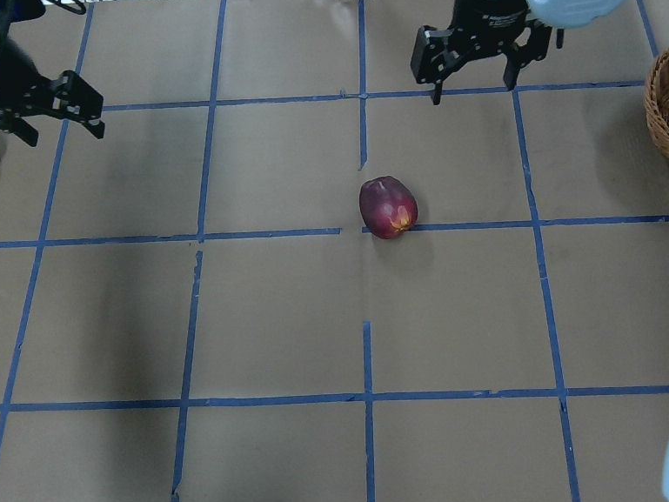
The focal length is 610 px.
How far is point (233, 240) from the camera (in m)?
0.891
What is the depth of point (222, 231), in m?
0.900
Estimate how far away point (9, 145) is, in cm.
98.2
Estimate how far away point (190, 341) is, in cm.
82.9
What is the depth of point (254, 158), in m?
0.946
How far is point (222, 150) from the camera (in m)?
0.953
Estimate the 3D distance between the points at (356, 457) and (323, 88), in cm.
57.2
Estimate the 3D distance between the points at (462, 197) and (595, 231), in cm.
19.3
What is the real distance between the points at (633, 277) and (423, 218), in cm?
29.9
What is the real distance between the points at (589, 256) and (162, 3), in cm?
84.1
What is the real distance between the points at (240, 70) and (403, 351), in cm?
54.4
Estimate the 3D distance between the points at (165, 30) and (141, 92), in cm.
13.7
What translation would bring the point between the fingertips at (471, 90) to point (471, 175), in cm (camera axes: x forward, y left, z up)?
18.6, -3.7, -8.1
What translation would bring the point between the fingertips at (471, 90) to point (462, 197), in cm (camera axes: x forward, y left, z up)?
17.3, -2.1, -11.5
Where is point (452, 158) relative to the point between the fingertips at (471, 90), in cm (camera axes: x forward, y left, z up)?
20.3, -1.2, -5.4
